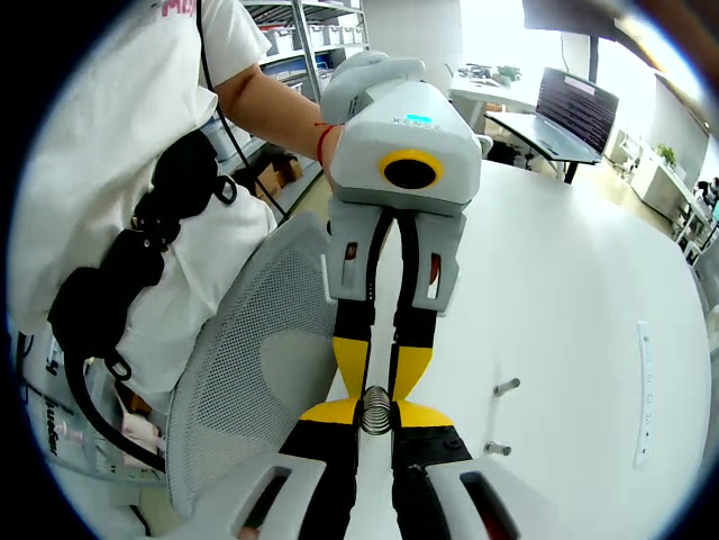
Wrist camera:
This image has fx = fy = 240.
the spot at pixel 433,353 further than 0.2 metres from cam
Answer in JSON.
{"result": true}
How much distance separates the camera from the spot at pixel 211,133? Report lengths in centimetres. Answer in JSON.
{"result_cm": 83.2}
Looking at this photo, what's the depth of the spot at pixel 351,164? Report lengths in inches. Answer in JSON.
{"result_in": 3.7}
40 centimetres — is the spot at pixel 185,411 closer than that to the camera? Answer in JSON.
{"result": true}
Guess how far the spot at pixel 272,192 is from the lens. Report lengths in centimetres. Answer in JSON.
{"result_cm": 152.9}
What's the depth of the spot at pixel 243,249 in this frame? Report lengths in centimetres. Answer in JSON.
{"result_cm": 24.0}
